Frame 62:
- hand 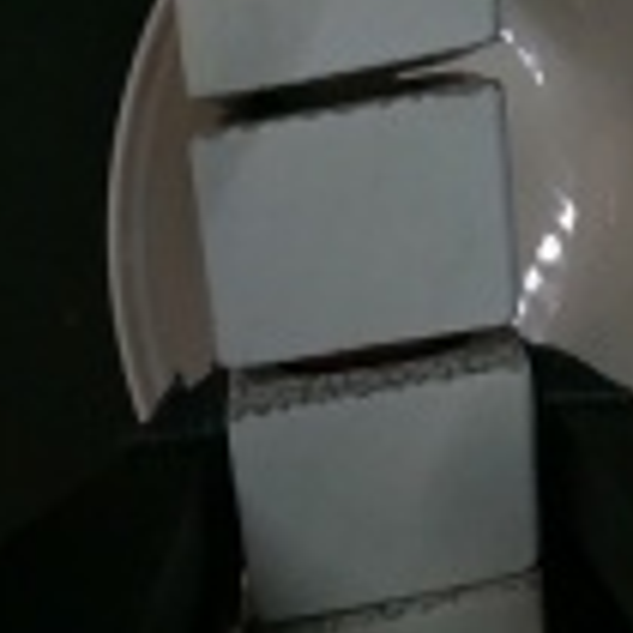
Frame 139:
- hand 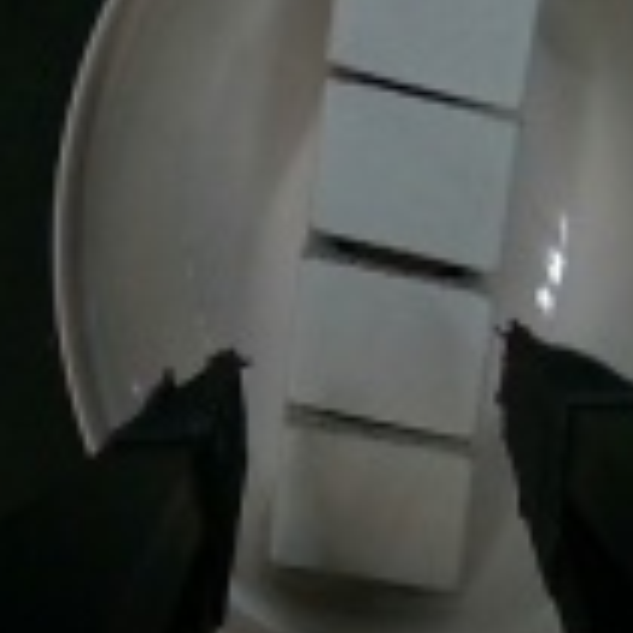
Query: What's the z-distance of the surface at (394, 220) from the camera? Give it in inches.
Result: 6.3 inches
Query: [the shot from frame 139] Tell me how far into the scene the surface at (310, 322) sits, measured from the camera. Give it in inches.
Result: 6.3 inches
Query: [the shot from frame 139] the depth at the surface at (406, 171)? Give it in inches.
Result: 6.3 inches
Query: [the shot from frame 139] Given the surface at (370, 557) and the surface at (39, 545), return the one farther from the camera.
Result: the surface at (370, 557)
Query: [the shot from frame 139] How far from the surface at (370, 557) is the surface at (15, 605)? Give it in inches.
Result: 3.3 inches
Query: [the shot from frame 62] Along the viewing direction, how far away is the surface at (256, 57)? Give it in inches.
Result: 4.0 inches
